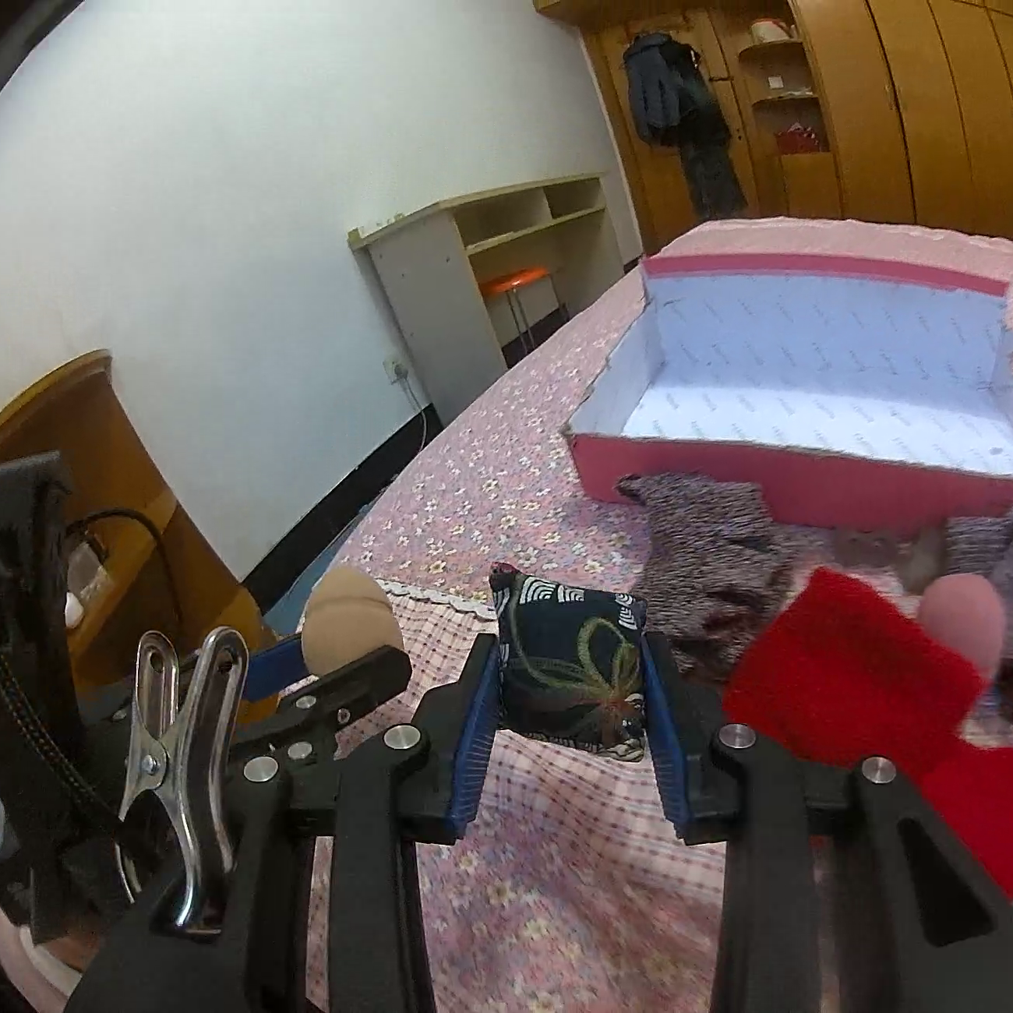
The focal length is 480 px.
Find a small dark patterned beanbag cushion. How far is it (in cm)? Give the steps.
Pixel: (570, 645)
Endpoints: (500, 661), (641, 662)
Apparent size = √((641 - 500)² + (662 - 661)²) = 141 px
Physical size ≈ 3.2 cm
Distance from the camera = focal length · physical size / apparent size = 480 · 3.2 / 141 = 10.9 cm
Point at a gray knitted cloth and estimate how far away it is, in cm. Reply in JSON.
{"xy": [718, 575], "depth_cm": 18.1}
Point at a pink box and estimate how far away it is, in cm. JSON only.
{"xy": [877, 395], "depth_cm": 26.7}
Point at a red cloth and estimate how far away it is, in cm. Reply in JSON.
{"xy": [843, 680], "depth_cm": 12.6}
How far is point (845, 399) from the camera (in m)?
0.272
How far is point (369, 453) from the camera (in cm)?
144.4
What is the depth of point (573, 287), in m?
2.153
